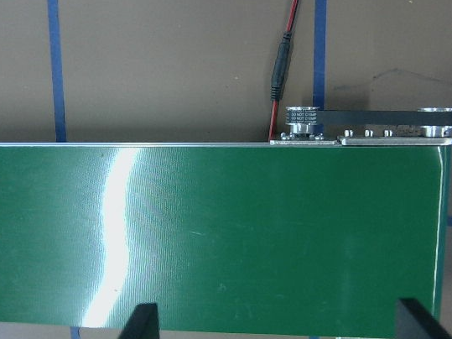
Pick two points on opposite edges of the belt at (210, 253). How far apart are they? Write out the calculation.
Physical span ≈ 14.6 cm
Endpoints: (210, 331), (211, 147)
Span in pixels = sqrt((211 - 210)^2 + (331 - 147)^2) = 184 px
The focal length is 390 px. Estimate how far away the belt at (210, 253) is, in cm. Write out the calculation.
Distance = focal length * physical span / span in pixels = 390 * 14.6 / 184 = 30.9 cm
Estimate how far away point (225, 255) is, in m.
0.300
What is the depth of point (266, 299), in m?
0.301
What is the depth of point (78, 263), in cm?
31.1
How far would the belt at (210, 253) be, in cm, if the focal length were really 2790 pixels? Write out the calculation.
Distance = focal length * physical span / span in pixels = 2790 * 14.6 / 184 = 221.4 cm
